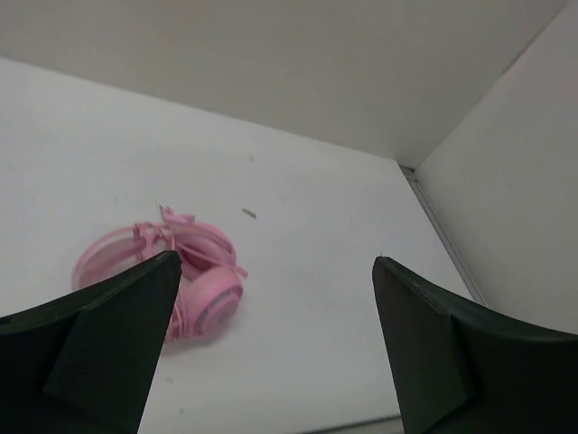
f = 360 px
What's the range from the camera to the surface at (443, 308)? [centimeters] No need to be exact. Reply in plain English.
9 centimeters, roughly.

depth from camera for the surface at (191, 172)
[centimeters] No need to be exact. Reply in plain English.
Roughly 70 centimeters.

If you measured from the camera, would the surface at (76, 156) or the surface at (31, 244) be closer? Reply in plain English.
Pretty sure it's the surface at (31, 244).

